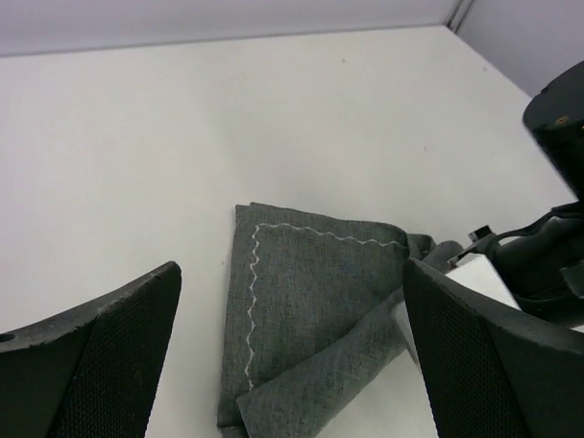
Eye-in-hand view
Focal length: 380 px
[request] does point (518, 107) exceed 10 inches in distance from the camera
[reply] yes
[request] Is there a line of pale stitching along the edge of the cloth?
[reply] Yes, a line of pale stitching runs along its edge.
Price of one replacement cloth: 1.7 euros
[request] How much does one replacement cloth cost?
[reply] One replacement cloth costs 1.7 euros.
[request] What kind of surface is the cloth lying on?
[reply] It is lying on a plain white, table-like surface.
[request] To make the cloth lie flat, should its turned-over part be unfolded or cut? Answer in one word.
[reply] Unfolded
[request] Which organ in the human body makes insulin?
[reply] The pancreas
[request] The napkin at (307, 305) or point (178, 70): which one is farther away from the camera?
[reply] point (178, 70)
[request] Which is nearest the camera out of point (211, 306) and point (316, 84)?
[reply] point (211, 306)
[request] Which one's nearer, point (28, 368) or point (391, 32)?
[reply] point (28, 368)
